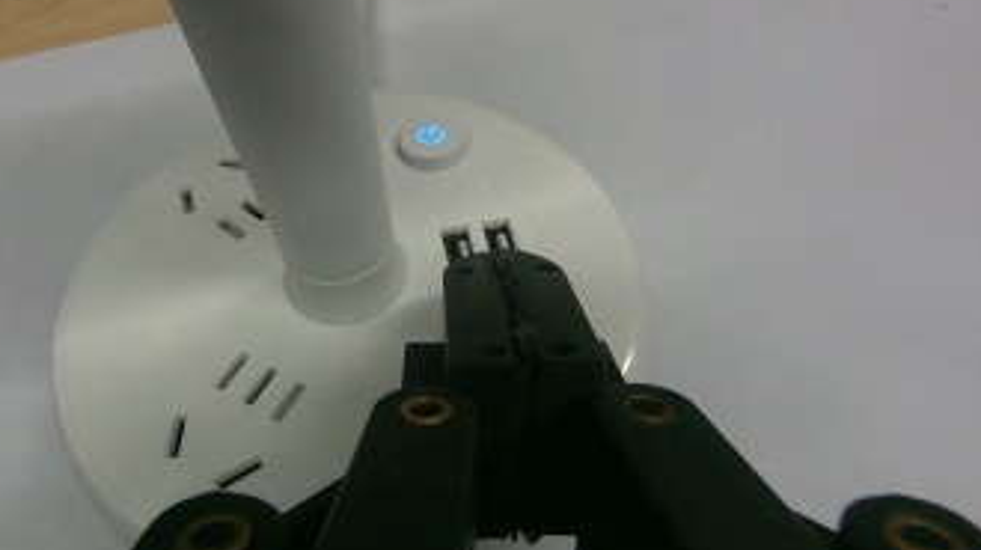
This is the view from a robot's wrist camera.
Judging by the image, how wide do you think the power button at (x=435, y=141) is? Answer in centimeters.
1.5 cm or so.
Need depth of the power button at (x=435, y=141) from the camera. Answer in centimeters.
The power button at (x=435, y=141) sits about 14.5 cm away.
